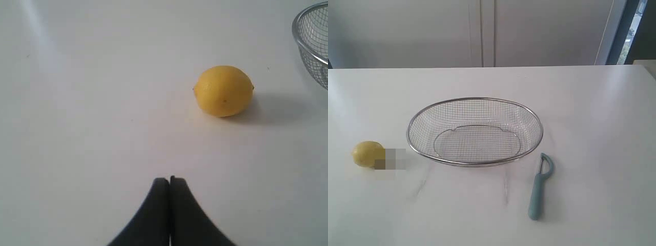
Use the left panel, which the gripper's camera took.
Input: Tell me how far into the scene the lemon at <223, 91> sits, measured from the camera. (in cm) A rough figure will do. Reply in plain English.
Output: Somewhere near 28 centimeters.
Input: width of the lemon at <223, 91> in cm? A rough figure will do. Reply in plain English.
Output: I'd say 6 centimeters.
